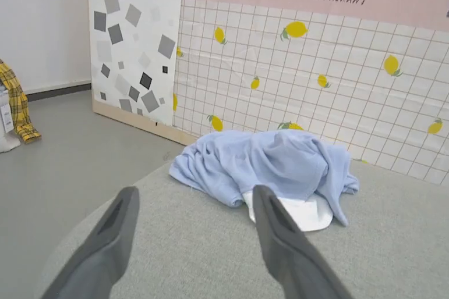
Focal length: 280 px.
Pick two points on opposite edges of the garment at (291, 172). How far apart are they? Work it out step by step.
Real size ≈ 27.1 cm
Edge pixels: (179, 154), (358, 183)
Size in pixels = √((358 - 179)² + (183 - 154)²) = 181 px
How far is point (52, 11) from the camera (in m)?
1.655
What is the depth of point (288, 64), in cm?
100.9
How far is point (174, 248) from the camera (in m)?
0.321
